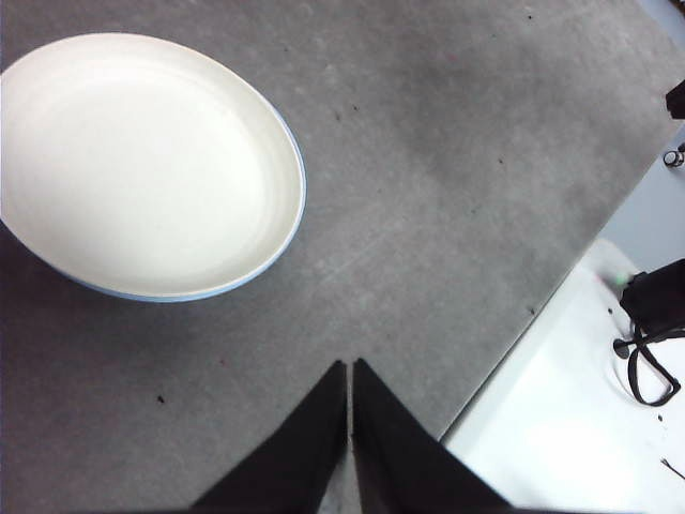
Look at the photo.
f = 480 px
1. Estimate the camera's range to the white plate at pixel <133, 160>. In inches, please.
Depth: 13.3 in.
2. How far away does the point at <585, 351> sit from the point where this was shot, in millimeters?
Close to 453 mm.
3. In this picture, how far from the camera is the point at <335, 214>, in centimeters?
About 40.4 cm.
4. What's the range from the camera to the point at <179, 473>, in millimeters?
Approximately 291 mm.
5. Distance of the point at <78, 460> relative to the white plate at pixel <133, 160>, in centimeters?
That's roughly 19.3 cm.
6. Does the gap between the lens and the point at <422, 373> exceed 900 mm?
no
